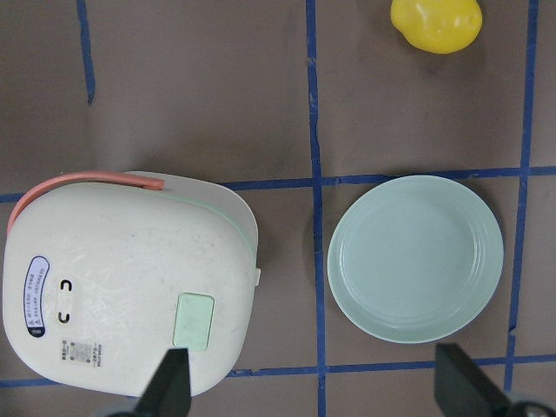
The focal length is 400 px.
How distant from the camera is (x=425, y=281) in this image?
0.48 m

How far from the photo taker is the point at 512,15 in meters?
0.43

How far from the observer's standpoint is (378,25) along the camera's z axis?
0.43 meters

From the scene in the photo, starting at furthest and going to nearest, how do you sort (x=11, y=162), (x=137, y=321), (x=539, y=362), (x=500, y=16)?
(x=539, y=362)
(x=11, y=162)
(x=500, y=16)
(x=137, y=321)

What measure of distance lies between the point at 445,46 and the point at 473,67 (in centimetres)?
5.9

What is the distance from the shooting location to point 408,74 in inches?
17.25

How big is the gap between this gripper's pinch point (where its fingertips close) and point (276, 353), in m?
0.37

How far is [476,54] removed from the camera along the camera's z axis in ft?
1.43

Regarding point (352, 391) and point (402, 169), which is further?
point (352, 391)

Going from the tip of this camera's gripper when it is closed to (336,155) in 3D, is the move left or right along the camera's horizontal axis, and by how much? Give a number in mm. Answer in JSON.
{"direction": "right", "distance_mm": 50}

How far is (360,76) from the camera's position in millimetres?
439

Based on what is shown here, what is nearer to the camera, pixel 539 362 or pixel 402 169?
pixel 402 169

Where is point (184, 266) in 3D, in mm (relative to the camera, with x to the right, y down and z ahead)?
(-71, 43, 288)

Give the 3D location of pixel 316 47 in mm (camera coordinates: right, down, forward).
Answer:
(36, -171, 433)

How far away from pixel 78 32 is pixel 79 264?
281 millimetres

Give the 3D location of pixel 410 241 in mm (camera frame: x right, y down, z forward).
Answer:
(148, 42, 467)

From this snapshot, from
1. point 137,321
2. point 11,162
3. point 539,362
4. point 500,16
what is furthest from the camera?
point 539,362

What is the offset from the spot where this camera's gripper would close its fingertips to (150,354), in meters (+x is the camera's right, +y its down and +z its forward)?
(-0.110, 0.051, 0.139)

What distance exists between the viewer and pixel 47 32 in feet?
1.41

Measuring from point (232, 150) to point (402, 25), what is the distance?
0.722 feet

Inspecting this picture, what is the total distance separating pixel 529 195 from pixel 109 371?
0.47 meters

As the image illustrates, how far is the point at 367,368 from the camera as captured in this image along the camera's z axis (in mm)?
508

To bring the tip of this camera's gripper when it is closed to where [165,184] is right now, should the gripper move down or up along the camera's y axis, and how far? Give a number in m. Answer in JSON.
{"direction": "up", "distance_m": 0.079}

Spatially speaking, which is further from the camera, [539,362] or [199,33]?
[539,362]

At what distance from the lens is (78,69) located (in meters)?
0.44

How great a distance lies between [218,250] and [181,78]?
236 millimetres

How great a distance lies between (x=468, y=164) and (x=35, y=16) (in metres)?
0.50
